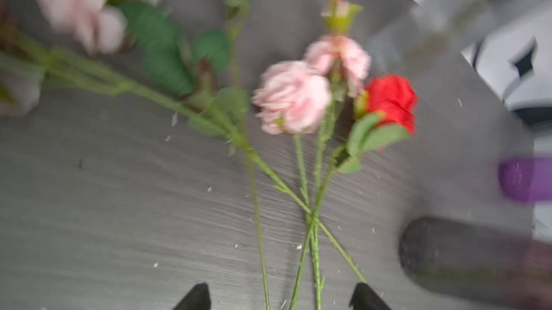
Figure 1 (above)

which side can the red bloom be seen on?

Right.

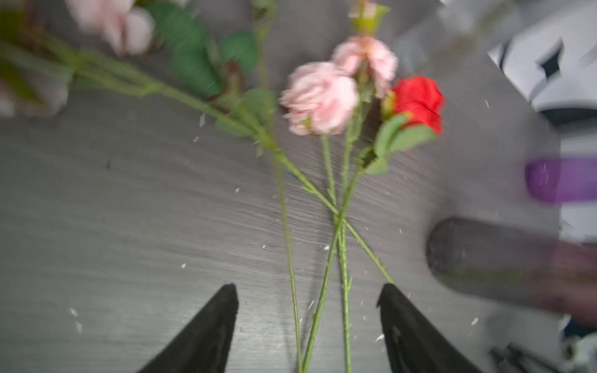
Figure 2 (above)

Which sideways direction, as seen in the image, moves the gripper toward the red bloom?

Right.

